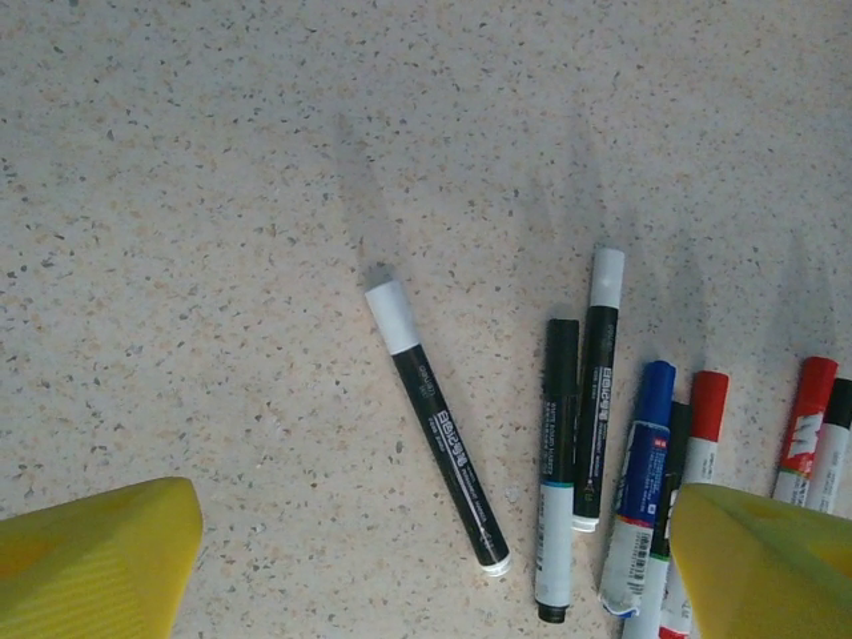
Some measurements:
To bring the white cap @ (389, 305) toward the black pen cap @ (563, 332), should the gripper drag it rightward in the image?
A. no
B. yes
B

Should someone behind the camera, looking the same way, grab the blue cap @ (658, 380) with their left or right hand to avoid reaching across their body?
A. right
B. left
A

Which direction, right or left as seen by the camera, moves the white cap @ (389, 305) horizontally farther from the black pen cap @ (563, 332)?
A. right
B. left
B

